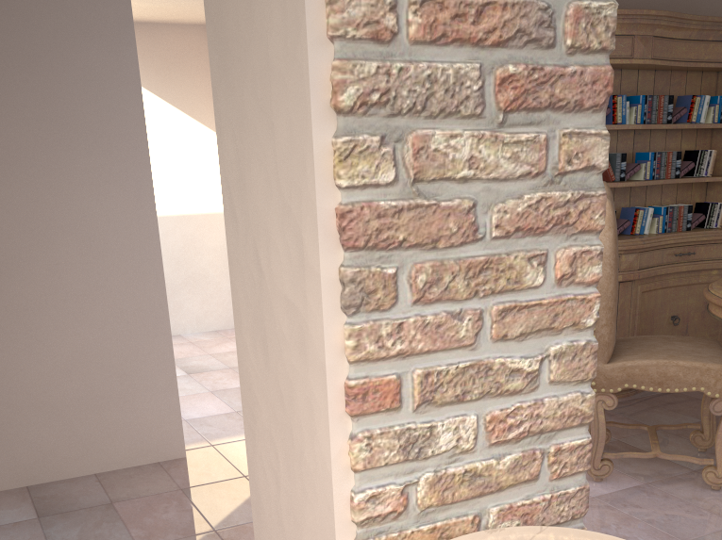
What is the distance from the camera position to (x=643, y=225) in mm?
4891

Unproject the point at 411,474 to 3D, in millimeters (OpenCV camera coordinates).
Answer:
(72, 289, 1198)

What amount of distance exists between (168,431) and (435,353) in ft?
10.1

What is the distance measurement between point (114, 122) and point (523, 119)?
292 centimetres

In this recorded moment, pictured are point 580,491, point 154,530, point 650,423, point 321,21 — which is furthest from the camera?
point 650,423

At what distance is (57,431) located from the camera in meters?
3.81

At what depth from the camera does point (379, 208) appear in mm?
1123

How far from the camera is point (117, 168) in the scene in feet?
12.6

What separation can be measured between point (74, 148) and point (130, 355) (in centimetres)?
88

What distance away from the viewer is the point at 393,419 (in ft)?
3.85

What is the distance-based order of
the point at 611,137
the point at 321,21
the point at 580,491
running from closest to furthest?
the point at 321,21, the point at 580,491, the point at 611,137

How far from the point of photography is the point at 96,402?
3.88 metres

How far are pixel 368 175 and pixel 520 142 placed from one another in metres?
0.23

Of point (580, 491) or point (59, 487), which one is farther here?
point (59, 487)

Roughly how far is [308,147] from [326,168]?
0.03 m

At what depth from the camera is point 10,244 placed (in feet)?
12.1

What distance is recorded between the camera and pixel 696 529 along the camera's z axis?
3.03m

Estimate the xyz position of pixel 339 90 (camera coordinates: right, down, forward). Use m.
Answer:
(-0.02, -0.20, 1.09)

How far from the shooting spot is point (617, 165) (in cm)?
476

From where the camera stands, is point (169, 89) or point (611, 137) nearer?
point (611, 137)

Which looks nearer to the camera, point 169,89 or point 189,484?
point 189,484

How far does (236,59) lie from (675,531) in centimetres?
250

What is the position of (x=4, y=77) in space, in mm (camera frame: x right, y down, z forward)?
(-1369, -709, 3640)
